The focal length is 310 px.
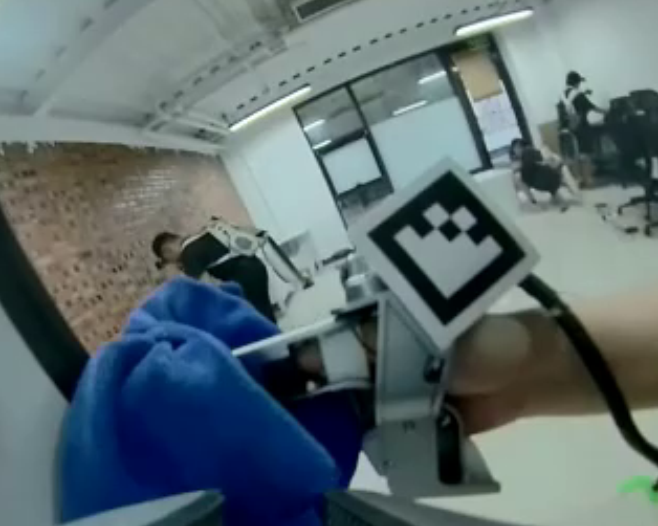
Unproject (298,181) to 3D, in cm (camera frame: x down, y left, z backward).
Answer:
(-129.1, 45.1, -506.6)

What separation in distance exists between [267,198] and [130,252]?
121.02 inches

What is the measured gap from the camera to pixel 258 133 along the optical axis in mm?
4864

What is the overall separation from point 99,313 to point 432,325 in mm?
2127

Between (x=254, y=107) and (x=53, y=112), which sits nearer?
(x=53, y=112)

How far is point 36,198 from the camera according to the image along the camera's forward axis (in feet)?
4.895

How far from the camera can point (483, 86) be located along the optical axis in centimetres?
499.5

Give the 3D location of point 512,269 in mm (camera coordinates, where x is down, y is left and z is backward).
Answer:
(0, -82, -139)

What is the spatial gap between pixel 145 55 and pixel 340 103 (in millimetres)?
3379

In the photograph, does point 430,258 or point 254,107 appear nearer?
point 430,258

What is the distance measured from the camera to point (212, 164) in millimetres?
4625

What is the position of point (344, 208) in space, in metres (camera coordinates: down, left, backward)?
(-0.897, -0.264, -5.391)

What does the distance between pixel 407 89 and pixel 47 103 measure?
490.2 centimetres

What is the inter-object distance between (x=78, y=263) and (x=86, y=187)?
68.3 cm

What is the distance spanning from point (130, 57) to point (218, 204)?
2.351 metres

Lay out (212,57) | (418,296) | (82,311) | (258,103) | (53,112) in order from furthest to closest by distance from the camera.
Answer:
(258,103), (212,57), (53,112), (82,311), (418,296)

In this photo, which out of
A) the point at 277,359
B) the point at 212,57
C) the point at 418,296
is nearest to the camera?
the point at 418,296

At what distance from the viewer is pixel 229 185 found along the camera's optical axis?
4980mm

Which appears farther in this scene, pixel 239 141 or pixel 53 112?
pixel 239 141

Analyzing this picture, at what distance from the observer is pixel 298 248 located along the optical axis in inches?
198.41

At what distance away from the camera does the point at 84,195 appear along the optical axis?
1.917m

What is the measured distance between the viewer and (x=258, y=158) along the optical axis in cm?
494.0

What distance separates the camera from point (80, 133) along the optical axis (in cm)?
207.0
